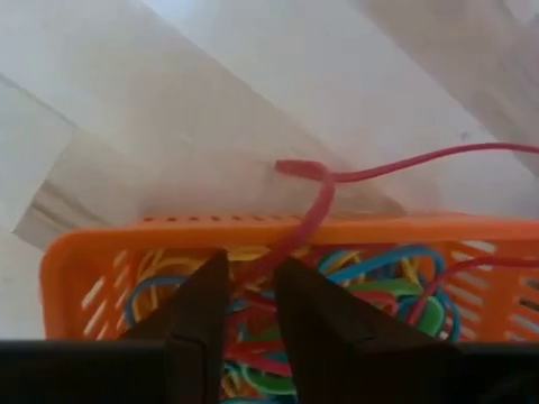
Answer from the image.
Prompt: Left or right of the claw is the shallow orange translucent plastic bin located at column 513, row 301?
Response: right

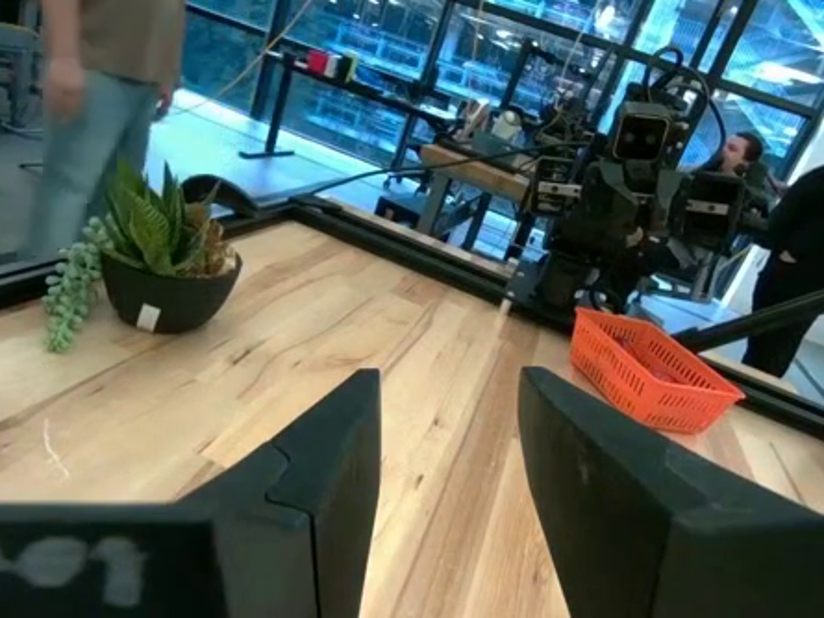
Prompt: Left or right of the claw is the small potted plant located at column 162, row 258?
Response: left

